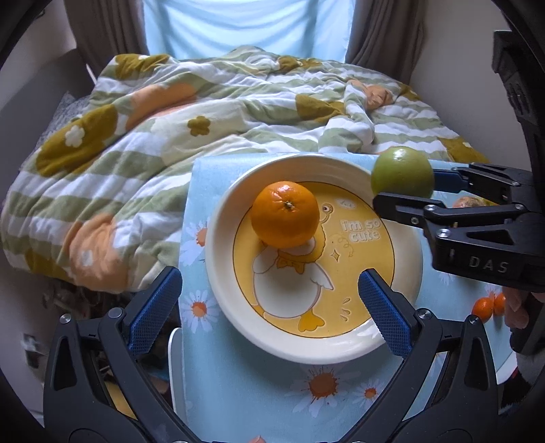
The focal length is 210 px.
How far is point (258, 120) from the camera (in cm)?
58.8
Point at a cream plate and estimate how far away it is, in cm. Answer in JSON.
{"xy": [294, 302], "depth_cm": 16.7}
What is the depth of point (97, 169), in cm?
43.0
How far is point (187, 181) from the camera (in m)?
0.432
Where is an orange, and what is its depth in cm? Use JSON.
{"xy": [284, 213], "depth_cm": 16.0}
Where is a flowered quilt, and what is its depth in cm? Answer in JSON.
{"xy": [93, 208], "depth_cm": 40.7}
